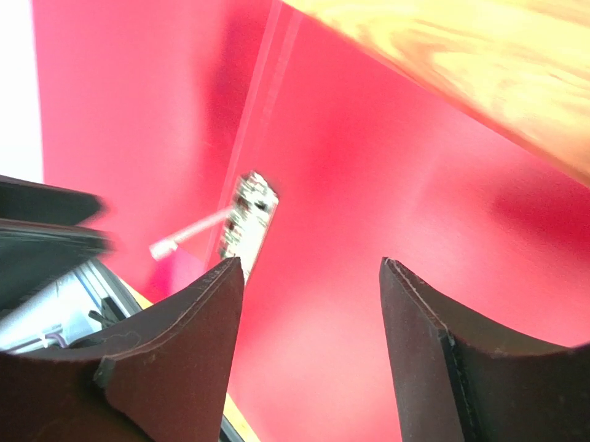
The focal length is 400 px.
[request] Work out whether the surface at x=325, y=252 or the surface at x=56, y=273 is the more distant one.
[reply] the surface at x=325, y=252
[request] Work out whether the surface at x=313, y=264 or the folder at pixel x=403, y=184 is the more distant one.
[reply] the surface at x=313, y=264
[request] Work out whether the surface at x=40, y=282 or the surface at x=250, y=353 is the more distant one.
[reply] the surface at x=250, y=353
[request] Need depth of the surface at x=469, y=31 from the camera. I need it in millimetres.
[reply] 161 millimetres
[request] What's the camera depth reading for the surface at x=533, y=265 (millimetres)?
[reply] 164 millimetres
[request] Taking depth into account, what's the distance between the folder at pixel x=403, y=184 and the surface at x=325, y=252 (millimetres)?
[reply] 72 millimetres
